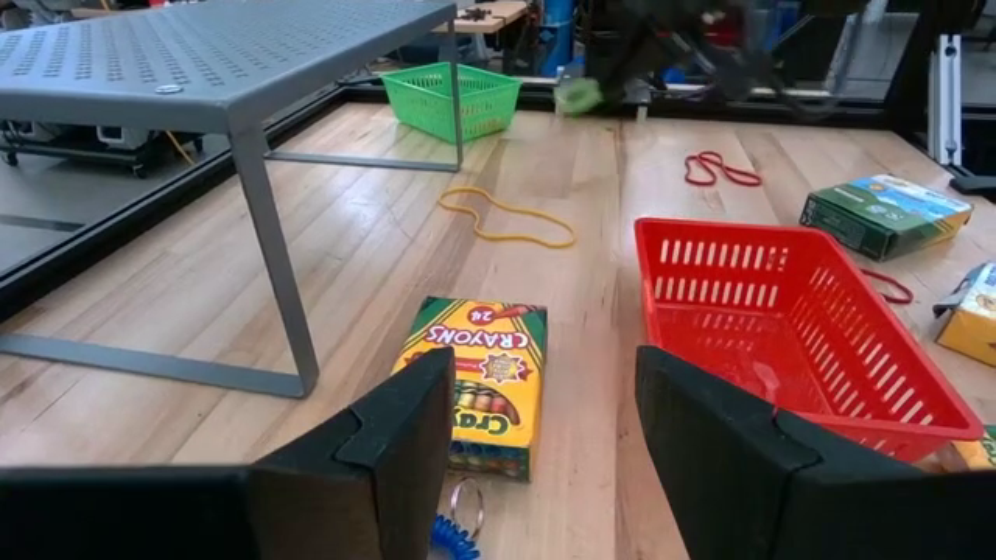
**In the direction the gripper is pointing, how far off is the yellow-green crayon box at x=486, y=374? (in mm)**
120 millimetres.

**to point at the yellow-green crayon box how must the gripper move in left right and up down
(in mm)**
18 millimetres to the left; 70 millimetres down.

